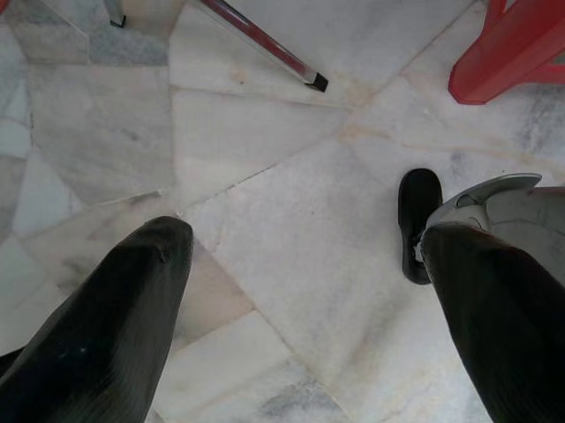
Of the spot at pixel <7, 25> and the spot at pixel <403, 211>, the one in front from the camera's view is the spot at pixel <403, 211>.
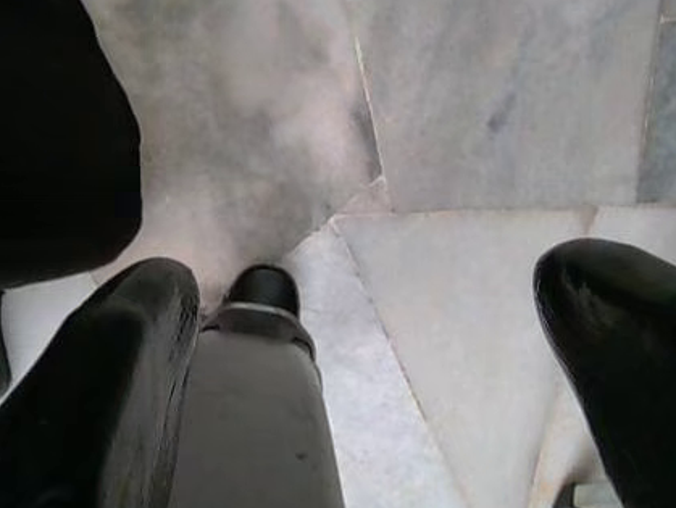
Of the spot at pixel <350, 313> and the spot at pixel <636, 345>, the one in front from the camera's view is the spot at pixel <636, 345>.
